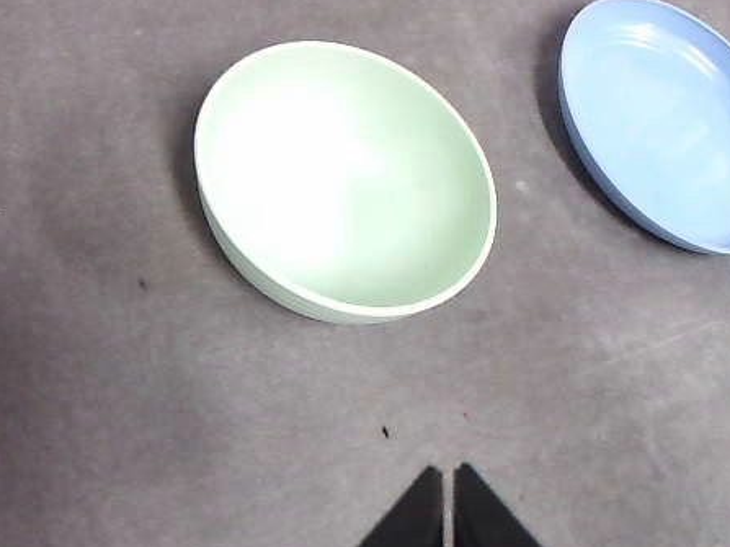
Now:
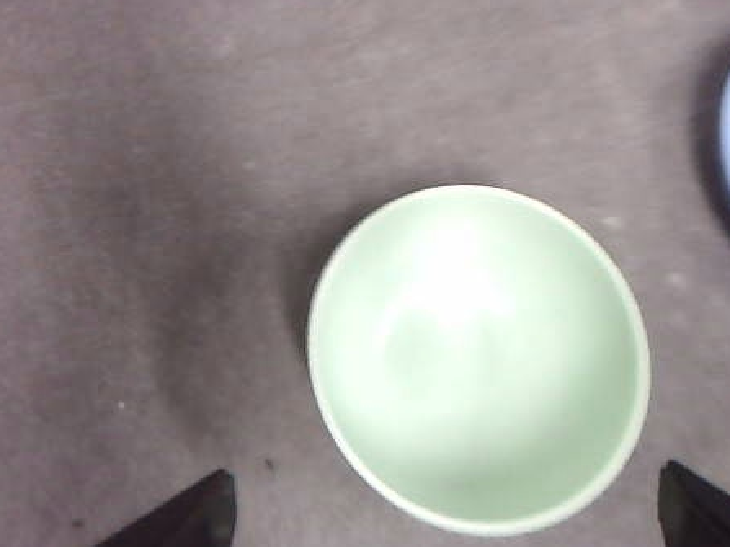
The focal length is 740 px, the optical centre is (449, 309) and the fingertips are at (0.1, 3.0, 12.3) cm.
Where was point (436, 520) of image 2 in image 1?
[298, 291]
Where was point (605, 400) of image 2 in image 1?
[457, 238]
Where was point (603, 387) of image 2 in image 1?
[456, 228]
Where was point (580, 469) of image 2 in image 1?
[433, 285]
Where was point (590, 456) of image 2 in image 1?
[442, 278]
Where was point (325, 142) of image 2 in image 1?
[211, 27]
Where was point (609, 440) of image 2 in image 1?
[461, 266]
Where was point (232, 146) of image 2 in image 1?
[122, 15]
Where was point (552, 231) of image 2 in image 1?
[418, 99]
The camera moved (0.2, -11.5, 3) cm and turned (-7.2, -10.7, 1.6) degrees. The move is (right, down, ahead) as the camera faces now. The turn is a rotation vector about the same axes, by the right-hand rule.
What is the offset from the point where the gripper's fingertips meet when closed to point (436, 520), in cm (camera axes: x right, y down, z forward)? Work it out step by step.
Match in image 1: (298, 291)
Lens distortion: small
Without the rotation = (298, 291) rotated by (7.2, 10.7, -1.6) degrees = (436, 201)
Shift in y = 201 − 520 = -319 px
Pixels from centre = 201 − 309 = -108 px
Depth = (focal length × move down − pixels from centre × move ahead) ÷ shift = (740 × (-11.5) − (-108) × 3) ÷ (-319) = (-8510 − (-324)) ÷ (-319) = -8186 ÷ (-319) = 25.7 cm
Right of the camera = (x − centre x) × depth ÷ focal length = (436 − 449) × 25.7 ÷ 740 = -0.5 cm
Down from the camera = (y − centre y) × depth ÷ focal length = (520 − 309) × 25.7 ÷ 740 = 7.3 cm
From the fingertips = (right, down, depth) − fingertips = (-0.5, 7.3, 25.7) − (0.1, 3.0, 12.3) = (-0.6, 4.3, 13.4) cm
Between the fingers? no
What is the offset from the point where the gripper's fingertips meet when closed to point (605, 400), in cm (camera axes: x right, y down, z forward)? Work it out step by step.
Match in image 1: (457, 238)
Lens distortion: small
Without the rotation = (457, 238) rotated by (7.2, 10.7, -1.6) degrees = (595, 138)
Shift in y = 138 − 400 = -262 px
Pixels from centre = 138 − 309 = -171 px
Depth = (focal length × move down − pixels from centre × move ahead) ÷ shift = (740 × (-11.5) − (-171) × 3) ÷ (-262) = (-8510 − (-513)) ÷ (-262) = -7997 ÷ (-262) = 30.5 cm
Right of the camera = (x − centre x) × depth ÷ focal length = (605 − 449) × 30.5 ÷ 740 = 6.4 cm
Down from the camera = (y − centre y) × depth ÷ focal length = (400 − 309) × 30.5 ÷ 740 = 3.8 cm
From the fingertips = (right, down, depth) − fingertips = (6.4, 3.8, 30.5) − (0.1, 3.0, 12.3) = (6.3, 0.8, 18.2) cm
Between the fingers? no
